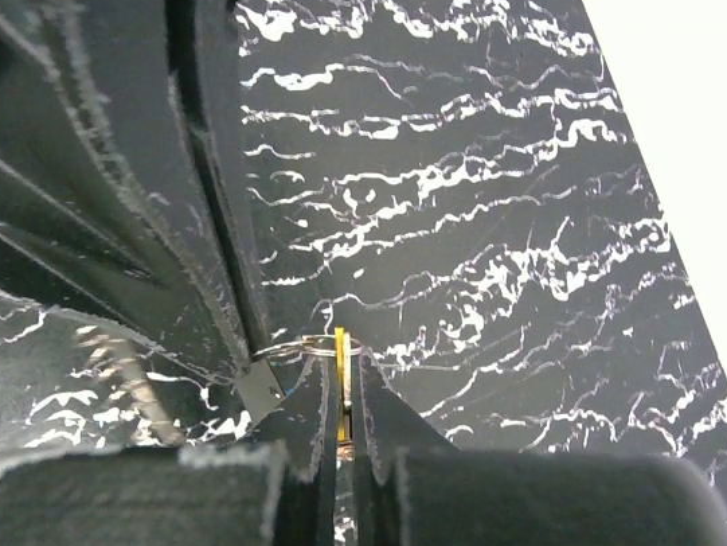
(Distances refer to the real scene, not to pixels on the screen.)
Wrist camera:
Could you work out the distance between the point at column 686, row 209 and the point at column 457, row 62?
roughly 315 millimeters
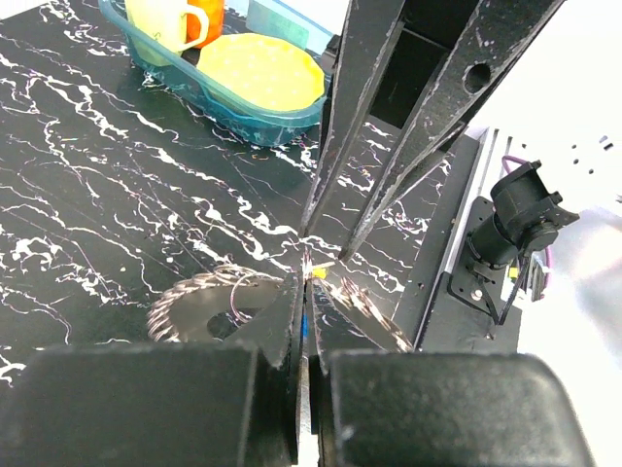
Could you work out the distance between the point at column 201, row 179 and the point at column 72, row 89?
roughly 230 millimeters
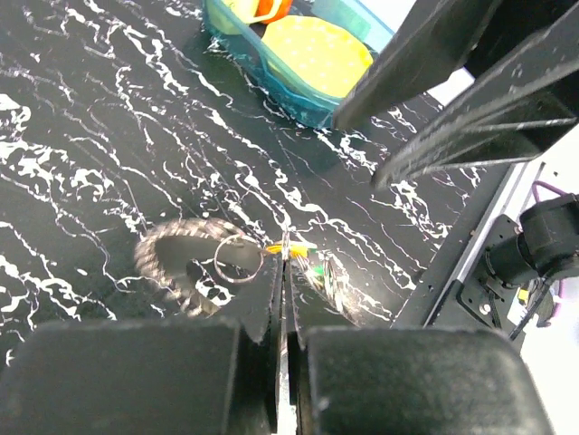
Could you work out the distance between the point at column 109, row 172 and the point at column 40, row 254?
roughly 117 millimeters
